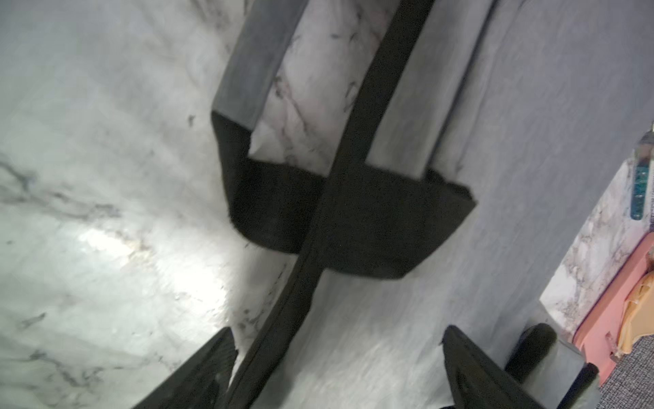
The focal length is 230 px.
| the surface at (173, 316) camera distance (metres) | 0.126 |
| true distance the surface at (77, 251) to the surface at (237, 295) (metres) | 0.074 |
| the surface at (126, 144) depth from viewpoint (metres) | 0.098 |
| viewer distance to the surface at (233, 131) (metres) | 0.112 |
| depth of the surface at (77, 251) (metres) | 0.102 |
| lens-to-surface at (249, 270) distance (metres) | 0.136 |
